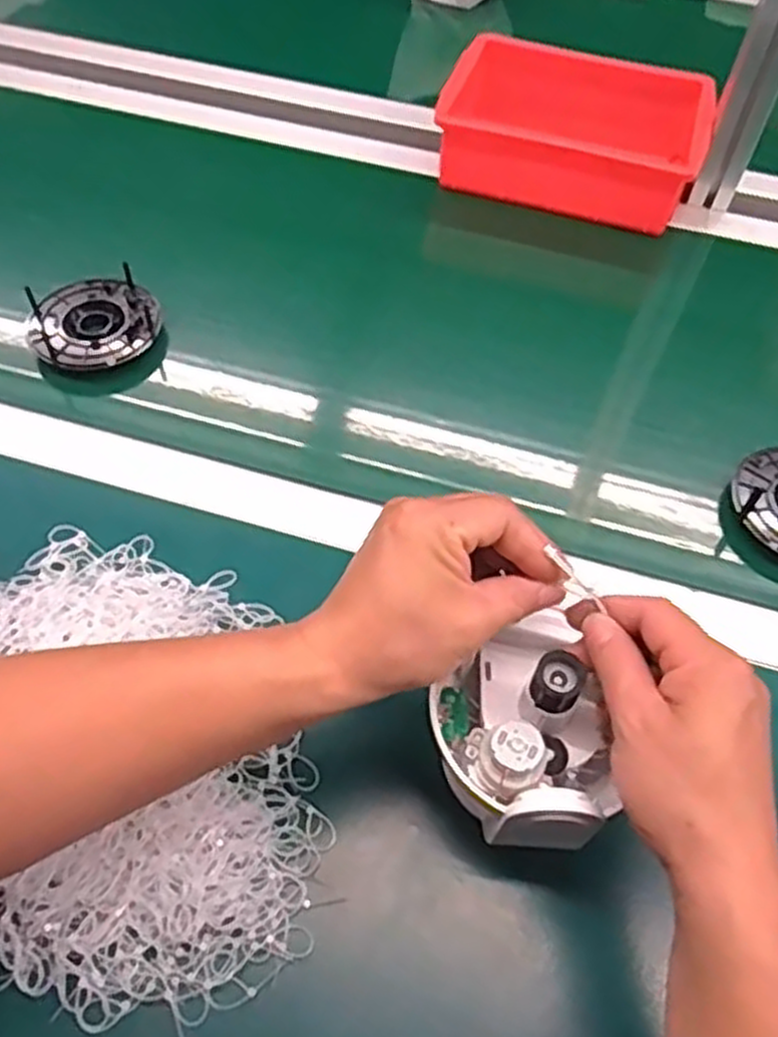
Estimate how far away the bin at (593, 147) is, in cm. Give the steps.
Edge pixels: (435, 105), (705, 158)
Actual size ≈ 27.0 cm
Apparent size = √((705 - 435)² + (158 - 105)²) = 275 px
Focal length ≈ 800 px
Depth = focal length · actual size / apparent size = 800 · 27.0 / 275 = 78.5 cm
